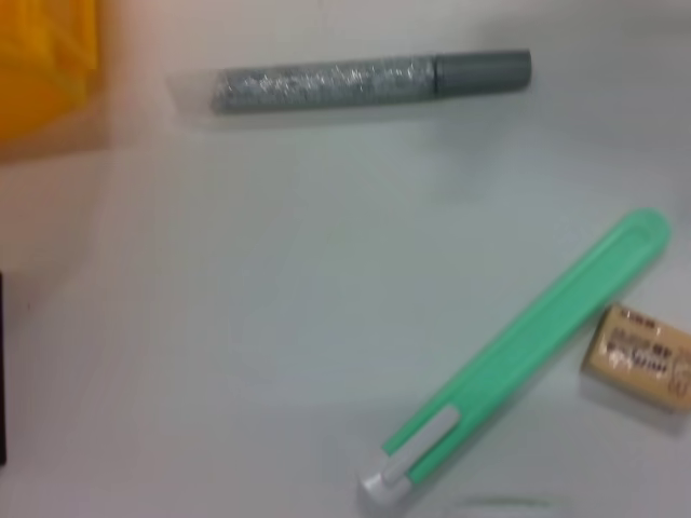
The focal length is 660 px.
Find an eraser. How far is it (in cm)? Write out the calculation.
Location: (639, 353)
Edge pixels: (632, 393), (665, 324)
Size in the image = sqrt((665 - 632)**2 + (393 - 324)**2) = 76 px
Actual size ~ 2.3 cm
Depth = focal length * actual size / size in the image = 660 * 2.3 / 76 = 20.0 cm
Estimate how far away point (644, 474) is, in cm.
20.2
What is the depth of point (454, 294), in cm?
22.3
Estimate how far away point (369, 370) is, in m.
0.221
